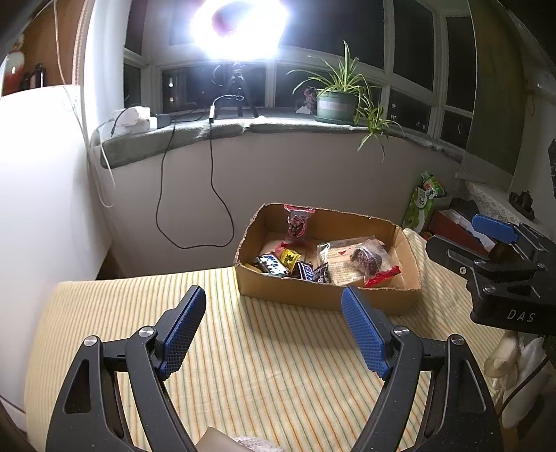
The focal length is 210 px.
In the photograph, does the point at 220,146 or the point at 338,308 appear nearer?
the point at 338,308

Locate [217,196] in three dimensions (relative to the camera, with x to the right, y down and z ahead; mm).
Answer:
(-159, -95, 580)

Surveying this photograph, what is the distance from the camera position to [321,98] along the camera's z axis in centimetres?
58.1

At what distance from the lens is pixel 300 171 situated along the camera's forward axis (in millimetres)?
607

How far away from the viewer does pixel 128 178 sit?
0.474m

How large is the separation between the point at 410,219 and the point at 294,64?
1071 millimetres

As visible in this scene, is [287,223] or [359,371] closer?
[359,371]

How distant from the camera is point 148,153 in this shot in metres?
0.461

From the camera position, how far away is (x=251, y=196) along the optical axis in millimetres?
612

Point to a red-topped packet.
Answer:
[297,223]

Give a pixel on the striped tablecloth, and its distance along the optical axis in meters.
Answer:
(261,365), 0.208 meters

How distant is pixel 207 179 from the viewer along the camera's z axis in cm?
54.4

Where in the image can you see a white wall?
(42, 209)

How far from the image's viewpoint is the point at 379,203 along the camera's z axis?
0.758 meters

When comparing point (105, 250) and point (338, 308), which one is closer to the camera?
point (338, 308)

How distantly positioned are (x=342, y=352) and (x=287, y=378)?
0.075m

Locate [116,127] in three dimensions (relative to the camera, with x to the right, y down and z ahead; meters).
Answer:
(-0.434, -0.284, 0.420)

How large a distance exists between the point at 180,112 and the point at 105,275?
98.8 centimetres

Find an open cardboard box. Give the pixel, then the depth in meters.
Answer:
(324, 295), 0.249 meters

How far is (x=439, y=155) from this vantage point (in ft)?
2.270

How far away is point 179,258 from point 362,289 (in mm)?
591
